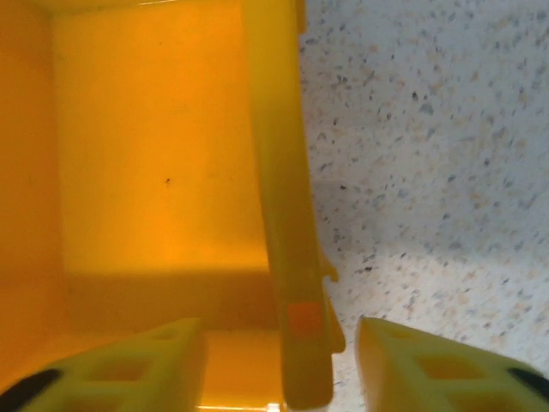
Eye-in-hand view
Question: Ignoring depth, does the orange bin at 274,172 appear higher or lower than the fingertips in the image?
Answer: In the image, the orange bin at 274,172 appears higher than the fingertips.

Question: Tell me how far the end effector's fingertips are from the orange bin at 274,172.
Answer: Measured at the fingertips, my distance to the orange bin at 274,172 is 1.8 in.

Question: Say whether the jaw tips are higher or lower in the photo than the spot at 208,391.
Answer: In the photo, the jaw tips appear higher than the spot at 208,391.

